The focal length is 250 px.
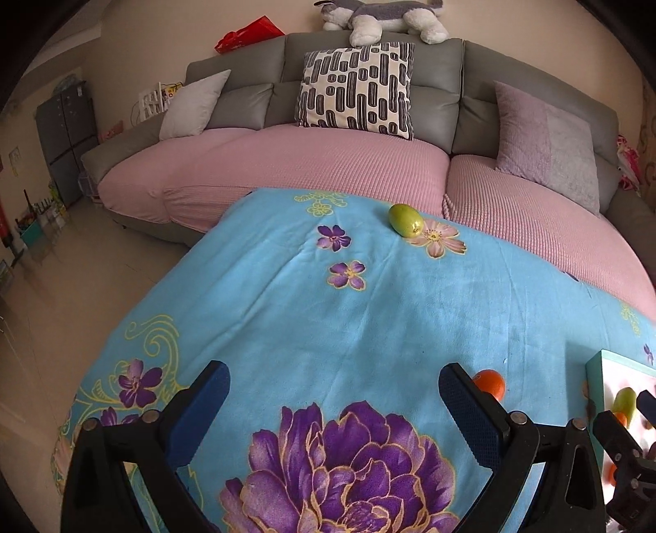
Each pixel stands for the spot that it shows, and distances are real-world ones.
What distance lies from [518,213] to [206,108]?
4.221ft

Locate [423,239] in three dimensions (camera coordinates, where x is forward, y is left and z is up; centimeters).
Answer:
(31.0, -11.9, 6.5)

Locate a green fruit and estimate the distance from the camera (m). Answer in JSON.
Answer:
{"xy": [405, 220], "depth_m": 0.298}

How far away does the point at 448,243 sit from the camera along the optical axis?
0.304 metres

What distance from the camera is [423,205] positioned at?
16.43 inches

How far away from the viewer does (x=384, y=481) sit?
13.4 centimetres

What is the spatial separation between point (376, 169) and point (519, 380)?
1.468ft

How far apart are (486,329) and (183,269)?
34.2cm

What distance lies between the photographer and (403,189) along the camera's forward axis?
1.417 feet

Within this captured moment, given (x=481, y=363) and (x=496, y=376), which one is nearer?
(x=496, y=376)

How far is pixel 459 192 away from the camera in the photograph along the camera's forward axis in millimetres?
462

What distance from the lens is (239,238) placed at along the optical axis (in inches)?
11.74

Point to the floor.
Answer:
(62, 287)

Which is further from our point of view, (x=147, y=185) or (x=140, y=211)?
(x=140, y=211)

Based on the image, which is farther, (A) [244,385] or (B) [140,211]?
(B) [140,211]

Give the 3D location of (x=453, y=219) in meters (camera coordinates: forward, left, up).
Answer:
(0.406, -0.219, 0.125)

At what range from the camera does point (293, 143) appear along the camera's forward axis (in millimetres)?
581

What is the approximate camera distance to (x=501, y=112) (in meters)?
0.517

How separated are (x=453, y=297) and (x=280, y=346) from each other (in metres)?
0.180
